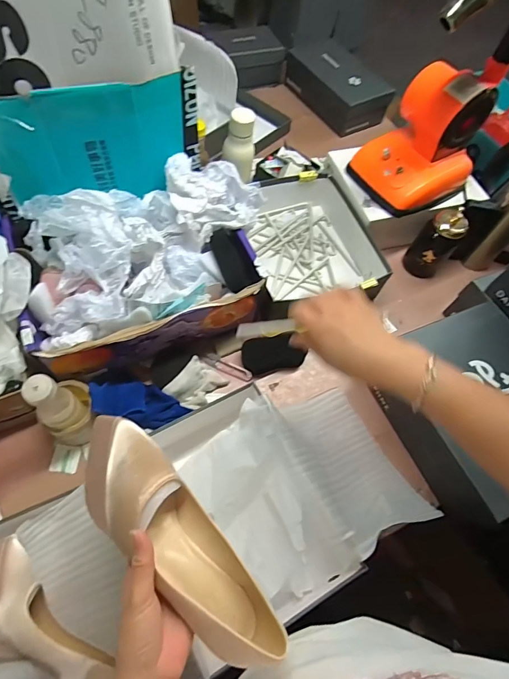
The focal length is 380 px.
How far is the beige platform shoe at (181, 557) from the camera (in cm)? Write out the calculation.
Opposite edges: (95, 421), (272, 663)
Actual size parallel to the image plane: about 29.3 cm
Apparent size = sqrt((272 - 95)^2 + (663 - 421)^2) = 300 px
Distance from the camera = focal length * actual size / apparent size = 380 * 29.3 / 300 = 37.1 cm
